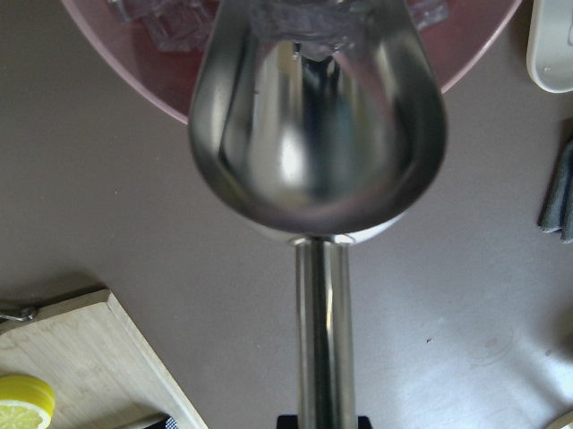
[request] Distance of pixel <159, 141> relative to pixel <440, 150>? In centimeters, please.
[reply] 20.7
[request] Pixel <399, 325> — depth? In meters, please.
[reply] 0.441
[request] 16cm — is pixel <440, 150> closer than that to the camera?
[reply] yep
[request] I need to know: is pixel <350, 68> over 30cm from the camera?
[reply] nope
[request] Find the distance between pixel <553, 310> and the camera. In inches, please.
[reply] 18.8
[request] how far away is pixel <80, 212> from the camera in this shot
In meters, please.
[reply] 0.302
